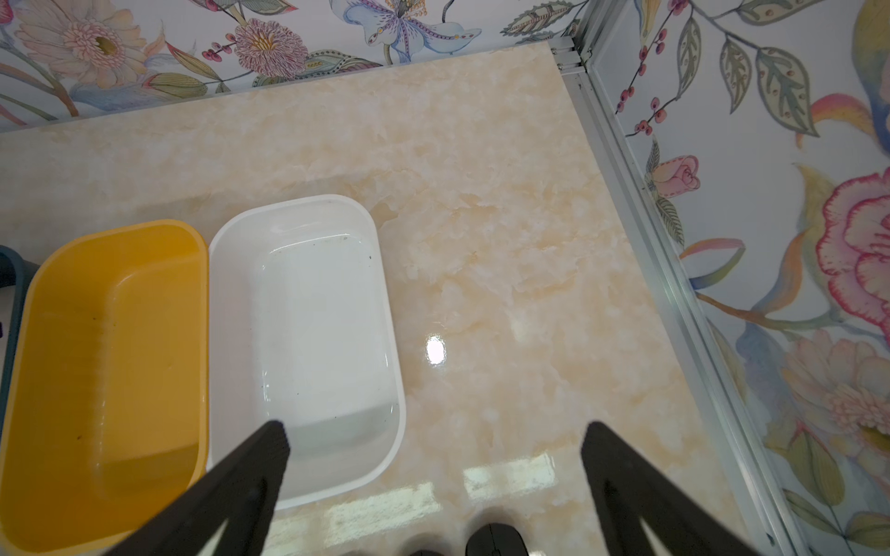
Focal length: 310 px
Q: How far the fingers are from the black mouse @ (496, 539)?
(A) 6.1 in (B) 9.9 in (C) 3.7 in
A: B
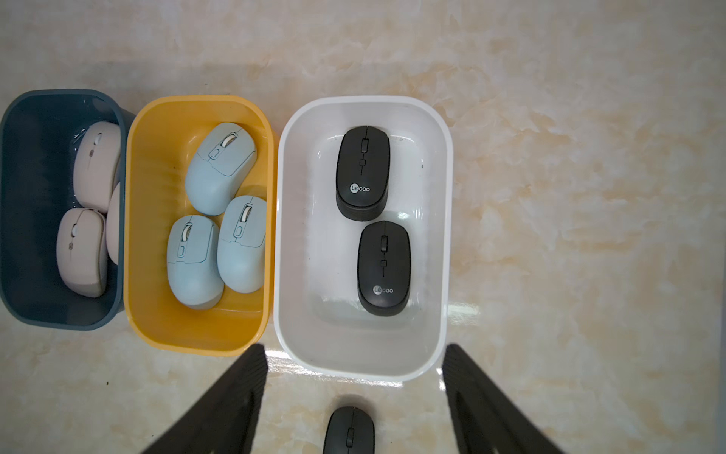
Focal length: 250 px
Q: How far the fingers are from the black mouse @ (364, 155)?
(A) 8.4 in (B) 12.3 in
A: A
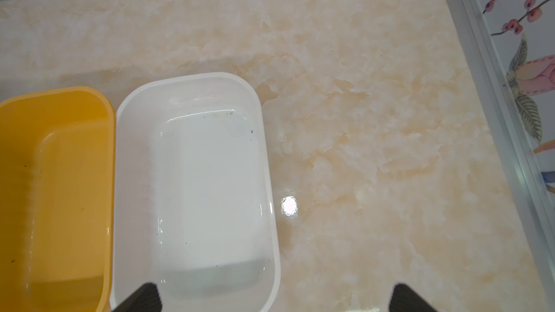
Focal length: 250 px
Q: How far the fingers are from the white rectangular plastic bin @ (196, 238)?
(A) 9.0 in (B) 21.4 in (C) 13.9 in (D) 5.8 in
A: A
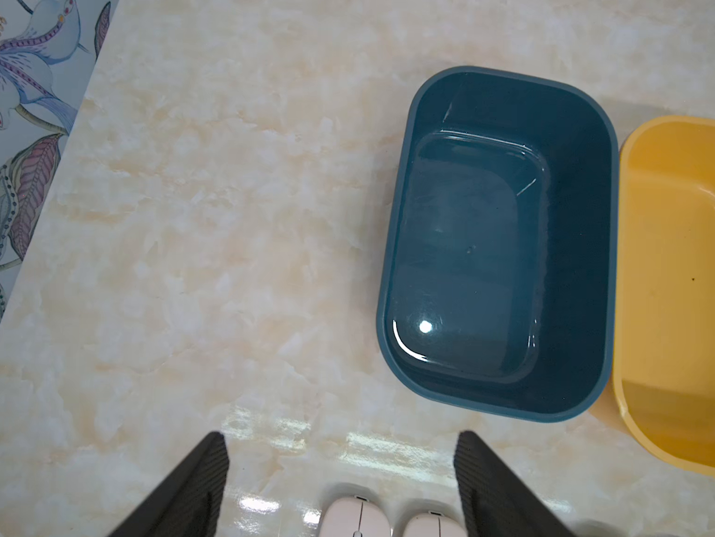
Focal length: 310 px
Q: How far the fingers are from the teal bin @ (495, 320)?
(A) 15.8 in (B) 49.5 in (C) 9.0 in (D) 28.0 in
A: C
